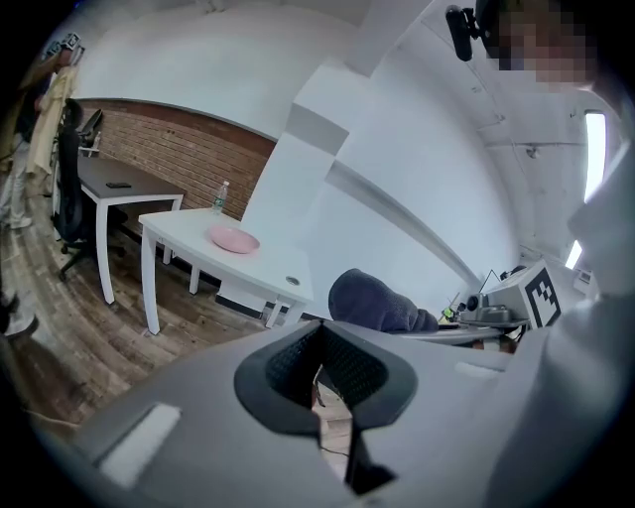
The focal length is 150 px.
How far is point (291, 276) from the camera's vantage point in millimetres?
639

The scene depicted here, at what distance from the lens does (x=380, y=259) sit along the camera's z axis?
4.900 ft

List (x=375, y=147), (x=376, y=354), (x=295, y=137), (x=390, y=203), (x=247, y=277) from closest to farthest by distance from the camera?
(x=376, y=354), (x=247, y=277), (x=295, y=137), (x=375, y=147), (x=390, y=203)

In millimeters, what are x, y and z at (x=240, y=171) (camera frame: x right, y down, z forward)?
(-653, -662, 1067)

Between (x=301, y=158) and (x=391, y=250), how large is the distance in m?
1.222

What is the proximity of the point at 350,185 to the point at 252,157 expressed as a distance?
86.9 centimetres

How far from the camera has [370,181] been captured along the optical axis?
110.4 centimetres

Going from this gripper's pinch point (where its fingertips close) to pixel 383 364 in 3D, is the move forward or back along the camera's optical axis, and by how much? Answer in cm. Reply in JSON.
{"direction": "back", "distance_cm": 5.7}

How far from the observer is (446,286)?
1819 millimetres

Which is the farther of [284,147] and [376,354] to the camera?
[284,147]

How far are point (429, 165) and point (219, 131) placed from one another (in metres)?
1.929

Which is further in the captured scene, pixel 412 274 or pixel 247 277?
pixel 412 274

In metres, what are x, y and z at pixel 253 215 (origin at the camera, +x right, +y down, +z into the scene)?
(-0.475, -0.253, 1.009)

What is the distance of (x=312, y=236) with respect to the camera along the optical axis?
1313mm

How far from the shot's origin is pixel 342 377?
77 millimetres

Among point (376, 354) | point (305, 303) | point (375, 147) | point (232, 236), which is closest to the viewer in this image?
point (376, 354)

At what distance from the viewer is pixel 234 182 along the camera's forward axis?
1083mm

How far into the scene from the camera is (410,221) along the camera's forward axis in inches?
56.22

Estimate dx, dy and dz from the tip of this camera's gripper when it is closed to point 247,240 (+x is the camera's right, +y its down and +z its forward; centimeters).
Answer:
(-37.6, -10.6, 60.9)

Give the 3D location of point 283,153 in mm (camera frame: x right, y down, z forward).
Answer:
(-254, -685, 923)

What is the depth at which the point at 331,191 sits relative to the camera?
4.048ft

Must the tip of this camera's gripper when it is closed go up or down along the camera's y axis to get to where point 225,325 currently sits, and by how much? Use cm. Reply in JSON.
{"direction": "down", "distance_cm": 52.8}

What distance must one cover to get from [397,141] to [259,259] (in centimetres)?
141.8

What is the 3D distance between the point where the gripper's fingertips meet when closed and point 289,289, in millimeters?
447

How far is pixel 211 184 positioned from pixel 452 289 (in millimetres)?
3369

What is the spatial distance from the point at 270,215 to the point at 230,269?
64.7 cm

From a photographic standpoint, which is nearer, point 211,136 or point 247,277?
point 247,277
